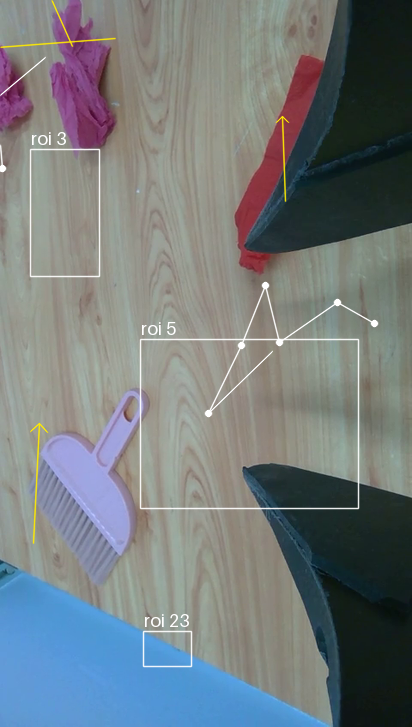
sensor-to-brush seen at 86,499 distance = 0.33 m
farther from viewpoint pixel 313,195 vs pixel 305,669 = Pixel 305,669
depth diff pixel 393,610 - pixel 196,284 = -0.18 m
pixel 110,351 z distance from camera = 0.30 m
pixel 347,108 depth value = 0.06 m
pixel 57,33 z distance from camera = 0.23 m
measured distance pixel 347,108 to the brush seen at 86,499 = 0.34 m
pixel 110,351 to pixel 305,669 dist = 0.26 m
